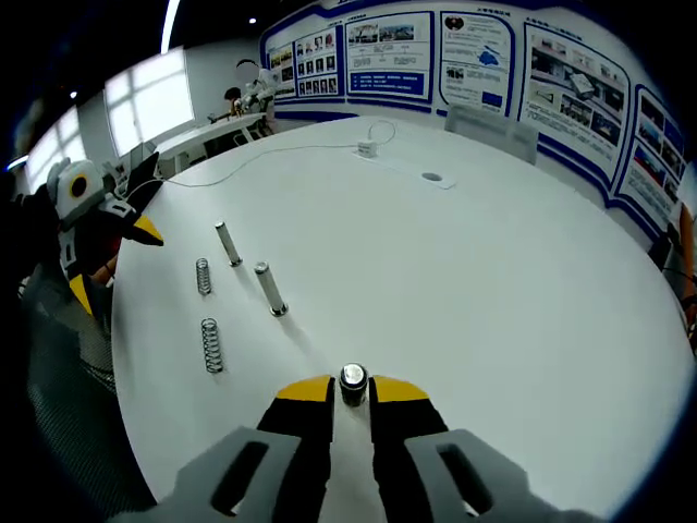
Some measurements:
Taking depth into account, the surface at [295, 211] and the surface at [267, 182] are 6 inches apart.
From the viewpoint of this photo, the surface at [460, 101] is 57 inches away.
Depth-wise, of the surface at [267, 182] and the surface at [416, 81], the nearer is the surface at [267, 182].
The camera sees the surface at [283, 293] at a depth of 9 inches.
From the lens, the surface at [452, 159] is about 20 inches away.
